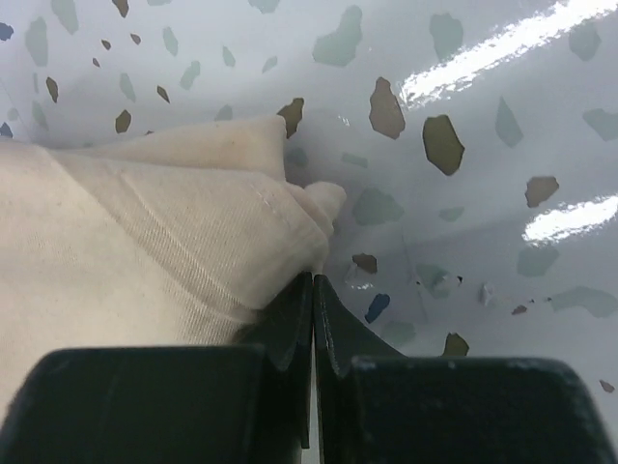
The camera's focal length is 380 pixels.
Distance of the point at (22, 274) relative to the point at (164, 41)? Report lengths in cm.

11.0 centimeters.

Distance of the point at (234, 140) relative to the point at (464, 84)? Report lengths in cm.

7.8 centimeters.

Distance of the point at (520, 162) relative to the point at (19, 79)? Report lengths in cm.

25.6 centimeters.

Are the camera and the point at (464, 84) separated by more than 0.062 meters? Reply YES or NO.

YES.

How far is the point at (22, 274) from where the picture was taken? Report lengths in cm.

13.8 centimeters.

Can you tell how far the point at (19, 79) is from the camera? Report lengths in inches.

8.3 inches.

